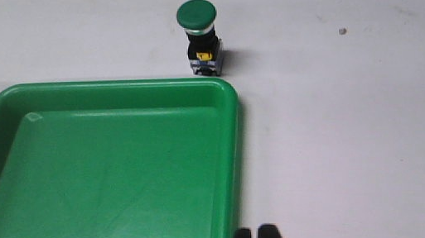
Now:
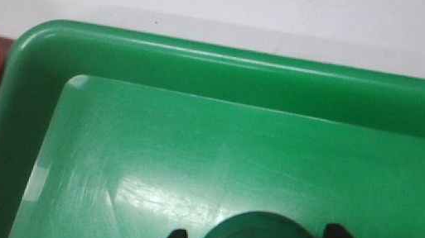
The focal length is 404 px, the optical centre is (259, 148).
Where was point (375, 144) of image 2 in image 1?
[191, 116]
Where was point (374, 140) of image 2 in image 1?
[190, 115]
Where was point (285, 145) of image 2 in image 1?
[147, 125]
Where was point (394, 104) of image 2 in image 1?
[192, 94]
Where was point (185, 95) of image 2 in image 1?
[92, 112]
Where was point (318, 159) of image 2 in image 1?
[164, 128]
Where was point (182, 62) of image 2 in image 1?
[88, 92]
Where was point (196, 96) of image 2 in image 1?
[99, 112]
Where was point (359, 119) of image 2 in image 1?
[181, 106]
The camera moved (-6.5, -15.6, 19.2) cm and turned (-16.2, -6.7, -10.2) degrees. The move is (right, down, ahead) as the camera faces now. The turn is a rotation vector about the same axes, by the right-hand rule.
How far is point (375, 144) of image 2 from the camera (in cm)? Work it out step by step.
In image 1: (191, 116)
Lens distortion: small
Without the rotation = (191, 116) rotated by (16.2, 6.7, 10.2) degrees = (254, -12)
Parallax in y = -12 - 144 = -156 px
Pixels from centre = -12 - 148 = -160 px
Depth = (focal length * move down - pixels from centre * move ahead) / parallax = (404 * (-15.6) - (-160) * 19.2) / (-156) = (-6302.4 - (-3072)) / (-156) = -3230.4 / (-156) = 20.7 cm
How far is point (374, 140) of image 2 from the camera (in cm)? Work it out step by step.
In image 1: (190, 115)
Lens distortion: small
Without the rotation = (190, 115) rotated by (16.2, 6.7, 10.2) degrees = (253, -13)
Parallax in y = -13 - 140 = -153 px
Pixels from centre = -13 - 148 = -161 px
Depth = (focal length * move down - pixels from centre * move ahead) / parallax = (404 * (-15.6) - (-161) * 19.2) / (-153) = (-6302.4 - (-3091.2)) / (-153) = -3211.2 / (-153) = 21.0 cm
